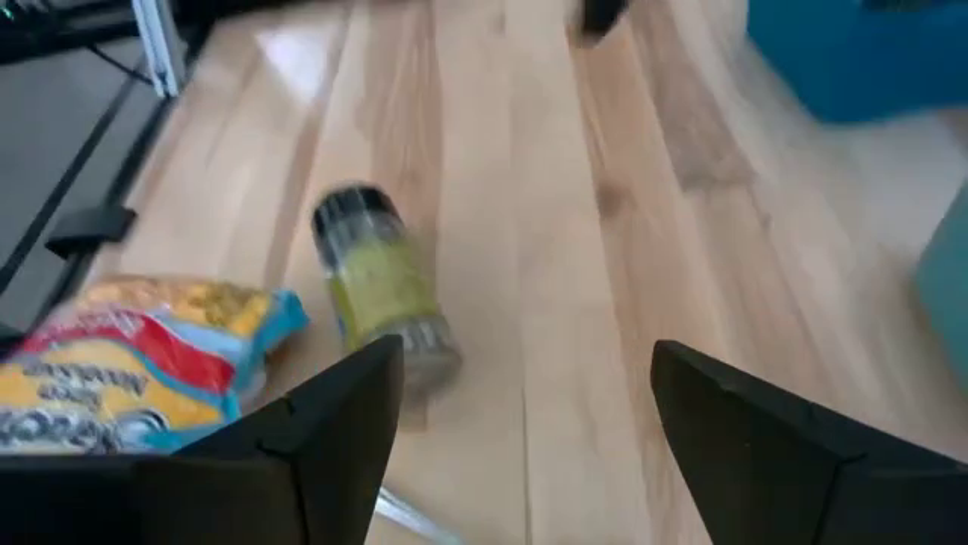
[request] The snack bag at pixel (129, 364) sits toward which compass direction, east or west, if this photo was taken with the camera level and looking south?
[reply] east
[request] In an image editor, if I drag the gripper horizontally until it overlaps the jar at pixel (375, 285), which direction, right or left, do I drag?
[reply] left
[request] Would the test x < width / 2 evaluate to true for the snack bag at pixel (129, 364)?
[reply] yes
